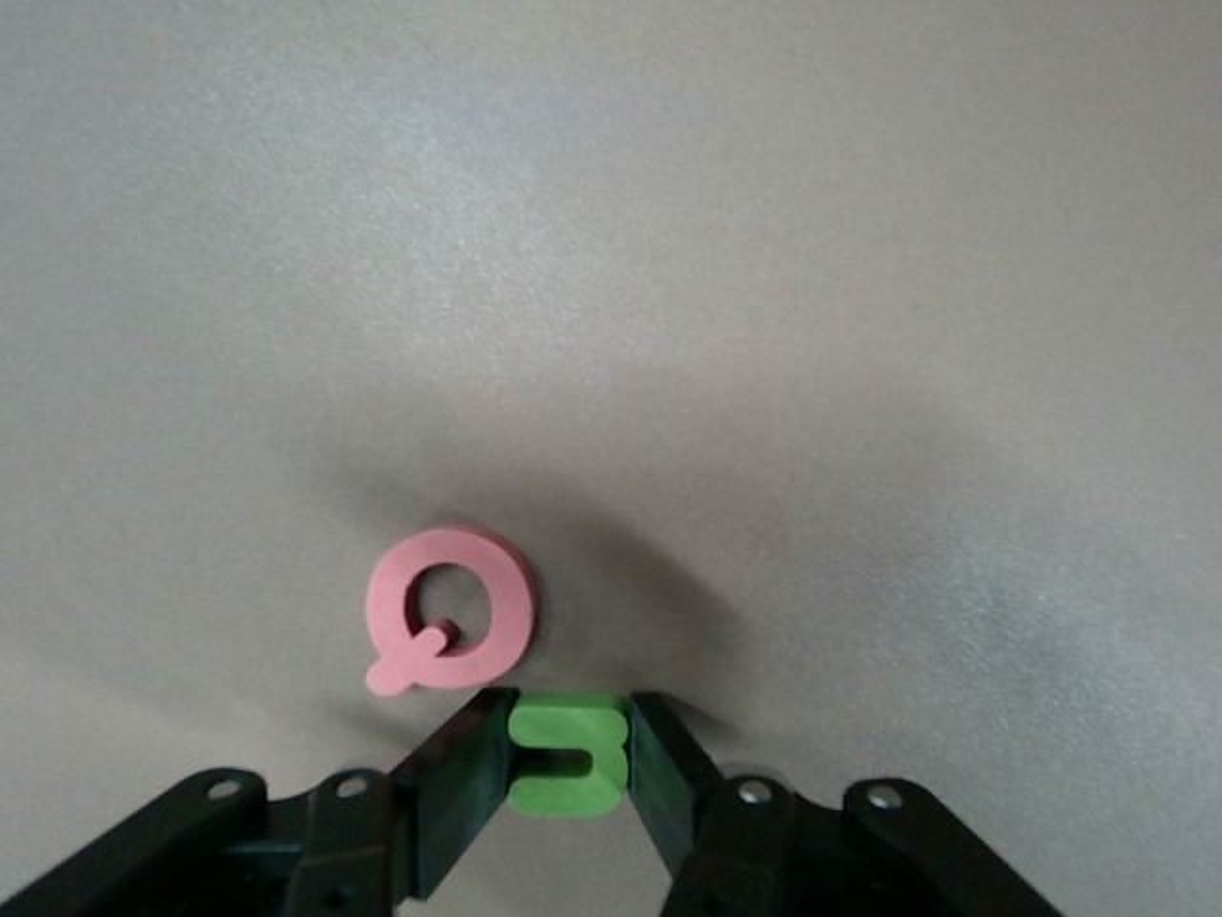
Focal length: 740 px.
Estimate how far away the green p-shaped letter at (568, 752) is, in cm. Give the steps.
True size ≈ 2.4 cm
Edges: (568, 694), (568, 816)
Size in pixels = 816 − 694 = 122 px
Distance from the camera = focal length × true size / size in pixels = 740 × 2.4 / 122 = 14.6 cm
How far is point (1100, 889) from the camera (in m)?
0.157
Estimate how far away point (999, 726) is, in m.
0.154
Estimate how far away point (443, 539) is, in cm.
14.7
